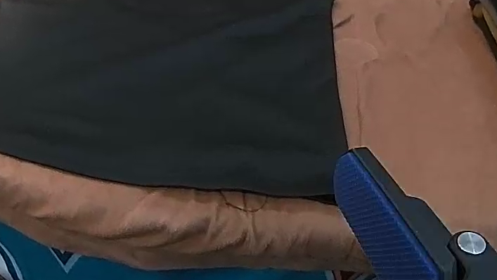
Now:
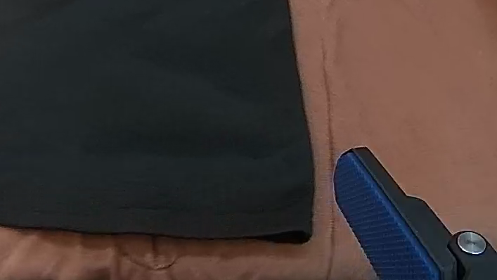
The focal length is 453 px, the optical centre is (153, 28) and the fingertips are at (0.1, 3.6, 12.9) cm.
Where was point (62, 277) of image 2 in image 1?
[174, 225]
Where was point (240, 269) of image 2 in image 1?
[299, 221]
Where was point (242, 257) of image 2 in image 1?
[301, 212]
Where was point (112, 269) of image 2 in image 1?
[212, 218]
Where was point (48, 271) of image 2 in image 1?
[164, 219]
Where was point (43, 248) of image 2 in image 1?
[163, 202]
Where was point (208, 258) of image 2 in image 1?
[279, 212]
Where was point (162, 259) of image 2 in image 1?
[250, 208]
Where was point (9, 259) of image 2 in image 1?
[133, 210]
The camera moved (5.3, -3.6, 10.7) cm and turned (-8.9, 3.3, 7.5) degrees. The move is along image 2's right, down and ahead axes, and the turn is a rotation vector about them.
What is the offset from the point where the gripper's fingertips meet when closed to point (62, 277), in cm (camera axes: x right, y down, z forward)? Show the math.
In image 1: (174, 225)
Lens distortion: too large to triangulate
Depth by eye ≈ 19.5 cm
Right of the camera ≈ -4.5 cm
Down from the camera ≈ 12.2 cm
From the fingertips = (right, down, depth) − fingertips = (-4.5, 12.2, 19.5) − (0.1, 3.6, 12.9) = (-4.6, 8.6, 6.6) cm
Would the fingertips close on that exact spot? no
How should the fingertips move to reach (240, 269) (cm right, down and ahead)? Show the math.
In image 1: (299, 221)
Lens distortion: large, but it has little effect on this depth
Corrected for the turn = (299, 221) rotated by (8.9, -3.3, -7.5) degrees = (282, 123)
Disparity in y = 123 − 269 = -146 px
Pixels from centre = 123 − 28 = 95 px
Depth = (focal length × move down − pixels from centre × move ahead) / disparity = (453 × (-3.6) − 95 × 10.7) / (-146) = (-1630.8 − 1016.5) / (-146) = -2647.3 / (-146) = 18.1 cm
Right of the camera ≈ 3.9 cm
Down from the camera ≈ 10.8 cm
From the fingertips = (right, down, depth) − fingertips = (3.9, 10.8, 18.1) − (0.1, 3.6, 12.9) = (3.8, 7.2, 5.2) cm
Would the fingertips close on that exact spot? no
